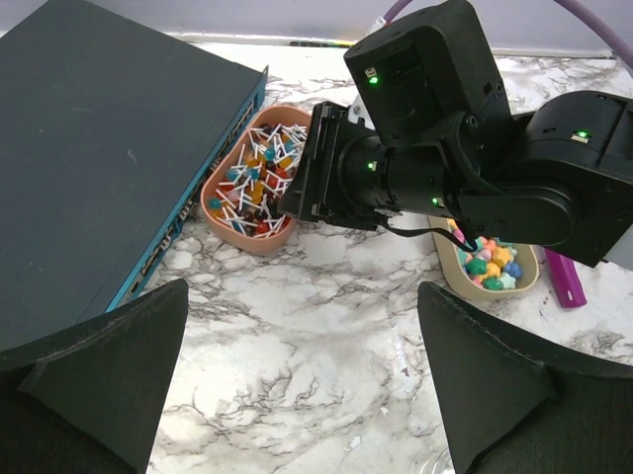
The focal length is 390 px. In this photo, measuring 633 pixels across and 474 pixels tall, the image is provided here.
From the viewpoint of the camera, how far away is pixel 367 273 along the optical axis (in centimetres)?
45.1

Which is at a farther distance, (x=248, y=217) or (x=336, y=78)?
(x=336, y=78)

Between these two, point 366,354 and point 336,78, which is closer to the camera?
point 366,354

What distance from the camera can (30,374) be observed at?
2.69 inches

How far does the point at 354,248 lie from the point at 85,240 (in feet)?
0.923

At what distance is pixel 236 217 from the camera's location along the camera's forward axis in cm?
42.7

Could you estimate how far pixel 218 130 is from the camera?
448 mm

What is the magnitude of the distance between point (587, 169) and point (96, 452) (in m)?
0.208

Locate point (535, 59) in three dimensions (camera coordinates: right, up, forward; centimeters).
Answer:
(39.2, 33.1, 69.6)

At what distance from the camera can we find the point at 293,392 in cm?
38.0

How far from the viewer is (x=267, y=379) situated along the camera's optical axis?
0.381m

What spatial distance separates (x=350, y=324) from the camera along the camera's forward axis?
421 millimetres

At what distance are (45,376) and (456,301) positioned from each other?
0.103 metres

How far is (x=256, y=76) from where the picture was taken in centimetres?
49.5

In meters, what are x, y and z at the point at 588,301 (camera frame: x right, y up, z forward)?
(0.342, -0.076, 0.488)

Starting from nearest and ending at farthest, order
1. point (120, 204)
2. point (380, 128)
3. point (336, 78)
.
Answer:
point (380, 128) < point (120, 204) < point (336, 78)

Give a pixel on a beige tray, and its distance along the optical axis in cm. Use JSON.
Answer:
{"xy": [455, 280], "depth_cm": 44.2}

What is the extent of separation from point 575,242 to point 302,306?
276 mm

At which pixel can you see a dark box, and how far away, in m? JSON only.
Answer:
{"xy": [89, 147], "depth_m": 0.409}
